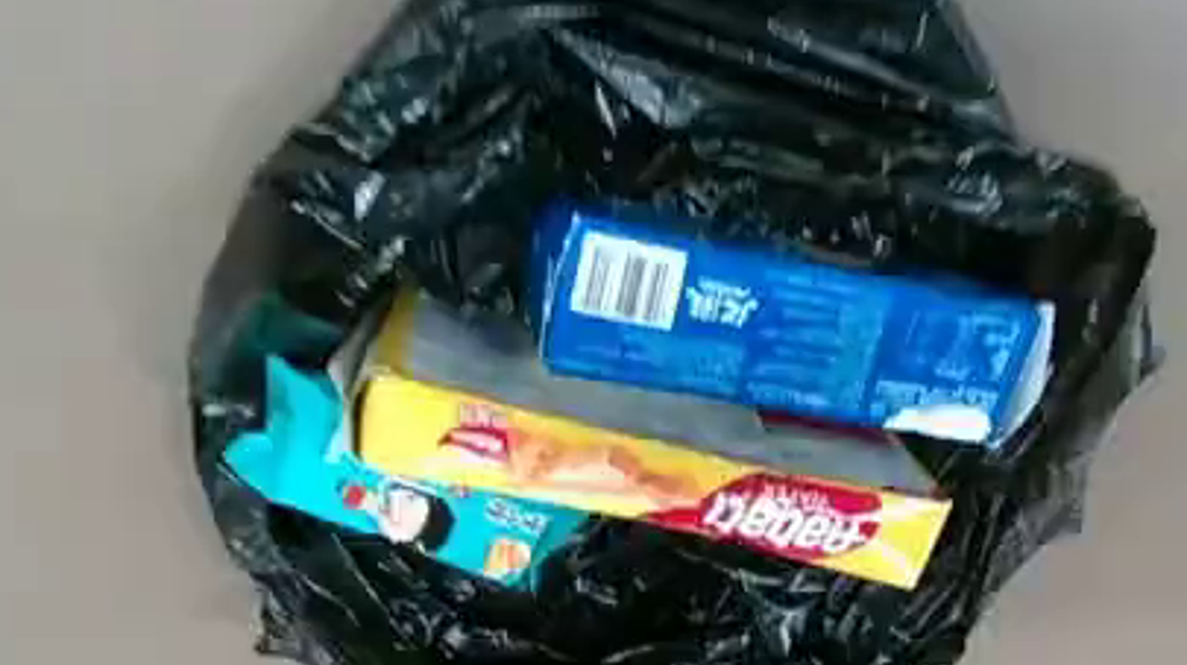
Question: A tally swapped the sizes of the two items. Which item, the blue pack at pixel (643, 303) or the black bag at pixel (748, 65), did it record as the large one?
Answer: The blue pack.

Question: Would making a life-size cutout of the black bag at pixel (748, 65) as large as the blue pack at pixel (643, 303) really is require scaling it up?
Answer: No.

Question: Supposing the image were spun a quarter turn twice, would the blue pack at pixel (643, 303) lie to the left or right of the yellow-orange pack at pixel (461, 405)?
Answer: Left.

Question: If the photo is trimmed a little at a time from the bottom, which of the blue pack at pixel (643, 303) or the yellow-orange pack at pixel (461, 405) gets cut off first?
Answer: The yellow-orange pack.

Question: A tray lid slides in from the camera's right side. Which is hidden first: the yellow-orange pack at pixel (461, 405) or the blue pack at pixel (643, 303)?
Answer: The blue pack.

